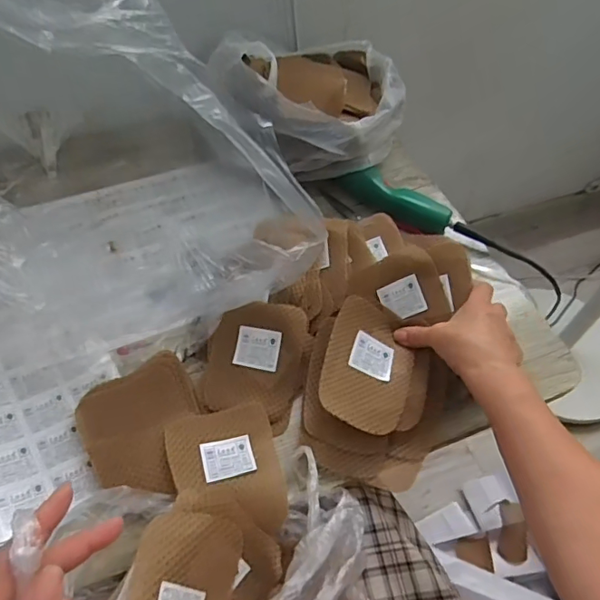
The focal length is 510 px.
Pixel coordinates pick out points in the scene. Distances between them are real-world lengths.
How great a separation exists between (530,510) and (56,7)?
0.485 m

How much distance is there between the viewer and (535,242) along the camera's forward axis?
1.372 metres

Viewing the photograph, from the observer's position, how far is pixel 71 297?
0.556 meters

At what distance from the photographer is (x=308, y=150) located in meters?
0.664

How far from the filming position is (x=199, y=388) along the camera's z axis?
52.4 centimetres

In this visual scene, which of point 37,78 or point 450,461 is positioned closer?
point 37,78

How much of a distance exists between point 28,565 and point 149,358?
12.07 inches

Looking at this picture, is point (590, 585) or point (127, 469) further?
point (127, 469)

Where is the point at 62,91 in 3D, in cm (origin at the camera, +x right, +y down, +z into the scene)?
(-33.7, -29.6, 72.8)

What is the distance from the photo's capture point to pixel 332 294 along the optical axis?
1.791 feet

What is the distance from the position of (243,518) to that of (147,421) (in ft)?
0.435

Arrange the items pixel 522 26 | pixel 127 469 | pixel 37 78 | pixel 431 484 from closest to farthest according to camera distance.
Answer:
pixel 127 469 → pixel 37 78 → pixel 431 484 → pixel 522 26

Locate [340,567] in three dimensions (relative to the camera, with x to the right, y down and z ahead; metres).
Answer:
(0.030, 0.200, 0.383)

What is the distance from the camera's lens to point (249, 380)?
525 mm

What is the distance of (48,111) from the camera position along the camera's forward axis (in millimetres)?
731

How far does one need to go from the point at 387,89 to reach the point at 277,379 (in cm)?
40.6

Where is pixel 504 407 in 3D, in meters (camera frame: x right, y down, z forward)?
(0.167, 0.088, 0.419)

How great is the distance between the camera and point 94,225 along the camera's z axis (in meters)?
0.667

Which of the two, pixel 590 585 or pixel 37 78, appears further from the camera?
pixel 37 78

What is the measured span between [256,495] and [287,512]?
0.104 ft

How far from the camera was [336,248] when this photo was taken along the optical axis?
22.50 inches

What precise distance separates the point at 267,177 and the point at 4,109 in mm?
464

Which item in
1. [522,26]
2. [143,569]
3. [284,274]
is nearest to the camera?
[143,569]
